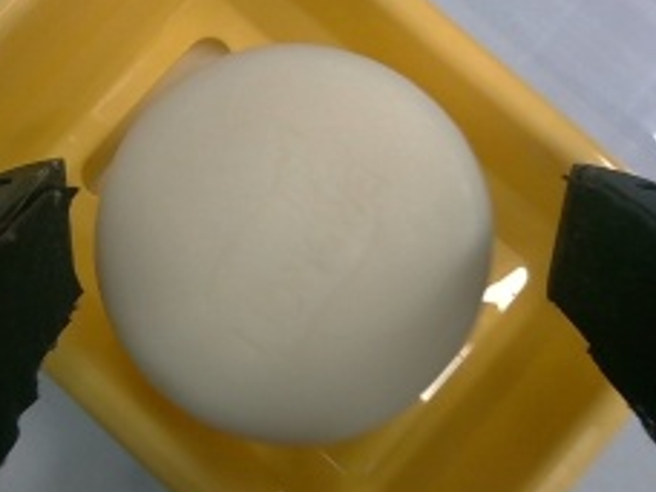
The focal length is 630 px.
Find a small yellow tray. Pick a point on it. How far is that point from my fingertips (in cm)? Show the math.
Where the fingertips would meet: pixel (309, 220), depth ≈ 11.4 cm
Small yellow tray: pixel (21, 79), depth ≈ 11.8 cm
Forward = object depth - fingertip depth = 11.8 - 11.4 = 0.4 cm
Right of the fingertips ≈ -5.4 cm
Down from the fingertips ≈ -2.6 cm
Distance = √(forward² + right² + down²) = √(0.4² + (-5.4)² + (-2.6)²) = 6.0 cm
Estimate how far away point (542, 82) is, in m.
0.144
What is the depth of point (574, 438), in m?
0.102
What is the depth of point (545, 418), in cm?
10.8
